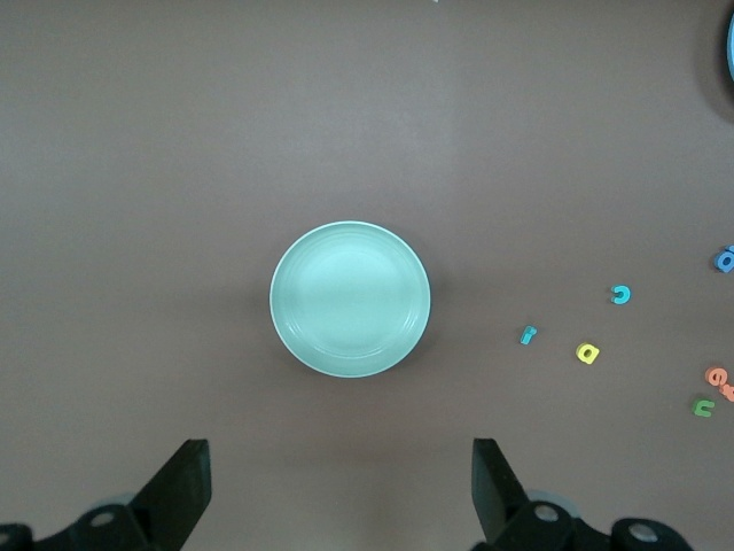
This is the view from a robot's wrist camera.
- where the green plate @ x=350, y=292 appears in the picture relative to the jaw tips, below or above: above
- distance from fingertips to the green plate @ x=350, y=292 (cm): 41
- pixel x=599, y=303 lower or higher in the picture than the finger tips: higher
